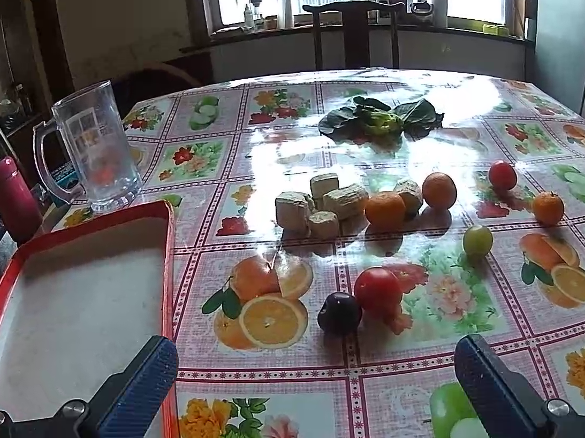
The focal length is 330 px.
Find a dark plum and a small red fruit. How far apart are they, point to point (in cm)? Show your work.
Dark plum: at (340, 312), depth ≈ 19.7 cm
Small red fruit: at (501, 174), depth ≈ 31.0 cm
Difference across the image ≈ 21.9 cm
Depth difference = 31.0 − 19.7 = 11.3 cm
Straight-line distance = √(difference across the image² + depth difference²) = √(21.9² + 11.3²) = 24.6 cm
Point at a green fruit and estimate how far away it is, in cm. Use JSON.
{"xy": [478, 240], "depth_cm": 23.9}
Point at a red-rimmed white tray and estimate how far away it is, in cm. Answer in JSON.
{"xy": [63, 319], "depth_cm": 22.2}
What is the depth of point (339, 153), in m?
0.400
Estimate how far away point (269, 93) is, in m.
0.510
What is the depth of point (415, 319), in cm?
21.1
